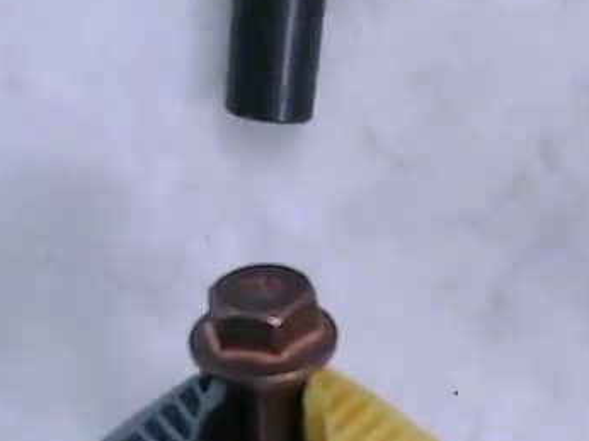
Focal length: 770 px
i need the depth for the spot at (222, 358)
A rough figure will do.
Around 0.11 metres.
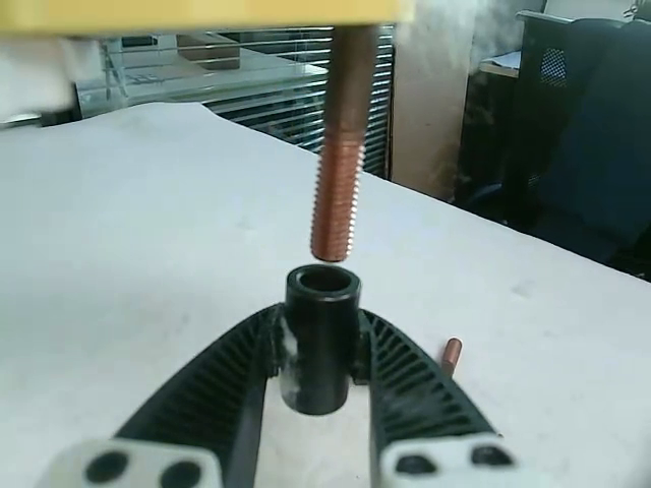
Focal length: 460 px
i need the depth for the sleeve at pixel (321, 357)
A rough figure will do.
Around 0.12 metres.
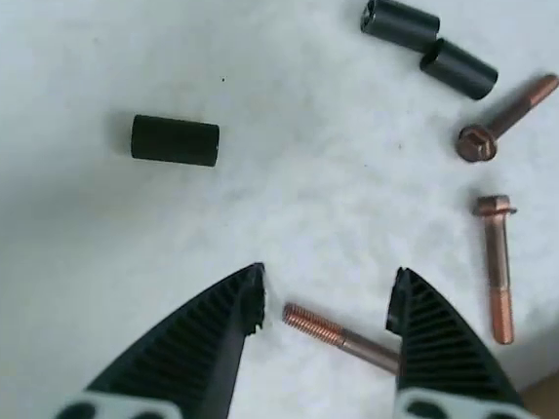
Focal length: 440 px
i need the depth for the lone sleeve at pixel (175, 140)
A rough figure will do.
Around 0.17 metres.
